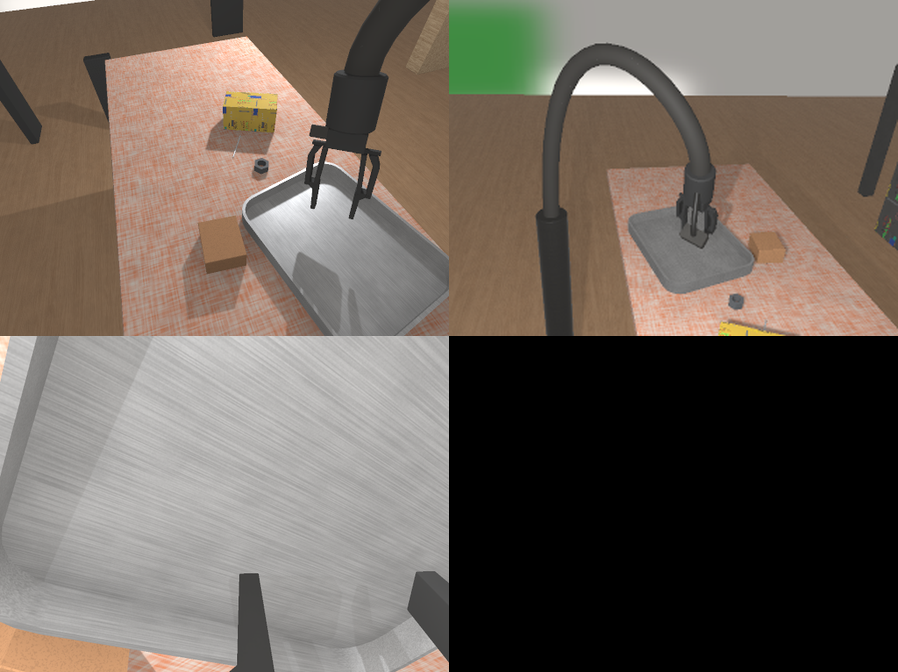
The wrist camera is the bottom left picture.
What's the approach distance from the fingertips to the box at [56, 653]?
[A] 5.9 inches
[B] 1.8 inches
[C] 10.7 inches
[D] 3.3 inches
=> [B] 1.8 inches
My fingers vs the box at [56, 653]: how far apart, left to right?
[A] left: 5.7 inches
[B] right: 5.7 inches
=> [A] left: 5.7 inches
